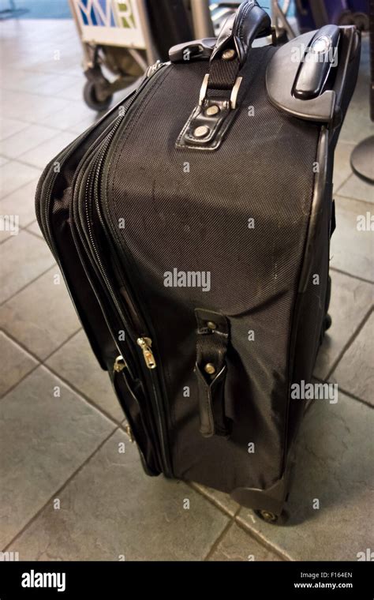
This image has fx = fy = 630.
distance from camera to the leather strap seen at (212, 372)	86.8 centimeters
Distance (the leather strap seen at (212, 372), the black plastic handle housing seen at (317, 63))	42.1 centimeters
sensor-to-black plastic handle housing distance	78.1 centimeters
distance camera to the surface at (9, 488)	124.3 centimeters
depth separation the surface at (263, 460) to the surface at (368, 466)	18.0 centimeters
